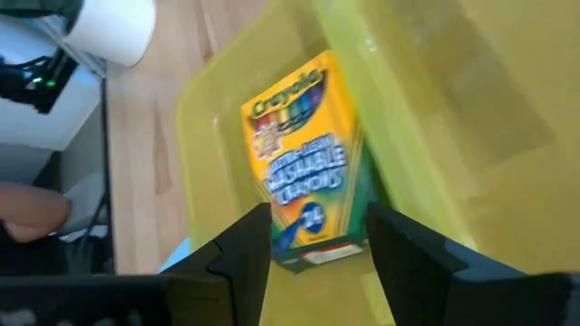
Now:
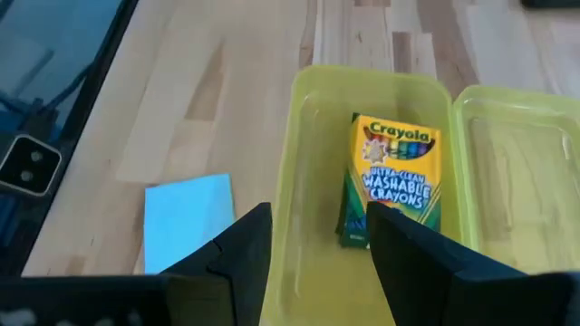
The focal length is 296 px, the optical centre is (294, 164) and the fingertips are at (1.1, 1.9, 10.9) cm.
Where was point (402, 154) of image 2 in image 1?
[297, 120]
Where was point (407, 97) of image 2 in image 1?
[310, 19]
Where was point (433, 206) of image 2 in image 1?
[357, 169]
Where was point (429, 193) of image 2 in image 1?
[344, 154]
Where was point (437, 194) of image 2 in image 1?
[357, 147]
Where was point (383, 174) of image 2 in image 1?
[285, 163]
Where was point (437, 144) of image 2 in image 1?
[331, 72]
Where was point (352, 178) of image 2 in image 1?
[258, 189]
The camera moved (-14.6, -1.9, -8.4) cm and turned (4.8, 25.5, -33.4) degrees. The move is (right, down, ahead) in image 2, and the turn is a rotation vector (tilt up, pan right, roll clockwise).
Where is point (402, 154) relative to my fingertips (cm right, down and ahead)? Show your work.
Same point in image 1: (297, 120)
Lens distortion: small
Corrected for the turn = (297, 120) rotated by (-4.8, -25.5, 33.4) degrees = (185, 111)
Parallax in x = 185 − 402 = -217 px
Pixels from centre = 185 − 294 = -109 px
Depth = (focal length × move right − pixels from centre × move ahead) ÷ parallax = (296 × (-14.6) − (-109) × (-8.4)) ÷ (-217) = (-4321.6 − 915.6) ÷ (-217) = -5237.2 ÷ (-217) = 24.1 cm
Right of the camera = (x − centre x) × depth ÷ focal length = (402 − 294) × 24.1 ÷ 296 = 8.8 cm
Down from the camera = (y − centre y) × depth ÷ focal length = (154 − 164) × 24.1 ÷ 296 = -0.8 cm
From the fingertips = (right, down, depth) − fingertips = (8.8, -0.8, 24.1) − (1.1, 1.9, 10.9) = (7.7, -2.7, 13.2) cm
Is that point where the fingertips would close? no
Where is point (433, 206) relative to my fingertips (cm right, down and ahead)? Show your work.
Same point in image 1: (357, 169)
Lens distortion: small
Corrected for the turn = (357, 169) rotated by (-4.8, -25.5, 33.4) degrees = (210, 189)
Parallax in x = 210 − 433 = -223 px
Pixels from centre = 210 − 294 = -84 px
Depth = (focal length × move right − pixels from centre × move ahead) ÷ parallax = (296 × (-14.6) − (-84) × (-8.4)) ÷ (-223) = (-4321.6 − 705.6) ÷ (-223) = -5027.2 ÷ (-223) = 22.5 cm
Right of the camera = (x − centre x) × depth ÷ focal length = (433 − 294) × 22.5 ÷ 296 = 10.6 cm
Down from the camera = (y − centre y) × depth ÷ focal length = (206 − 164) × 22.5 ÷ 296 = 3.2 cm
From the fingertips = (right, down, depth) − fingertips = (10.6, 3.2, 22.5) − (1.1, 1.9, 10.9) = (9.5, 1.3, 11.6) cm
Is that point where the fingertips would close? no
